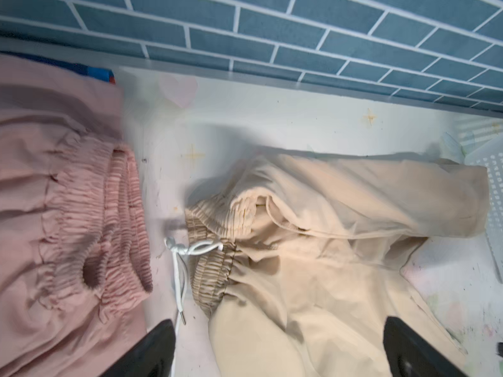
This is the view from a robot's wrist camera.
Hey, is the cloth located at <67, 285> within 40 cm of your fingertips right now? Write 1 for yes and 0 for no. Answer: 1
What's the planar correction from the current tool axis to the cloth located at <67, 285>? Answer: left: 16.6 cm; down: 4.2 cm
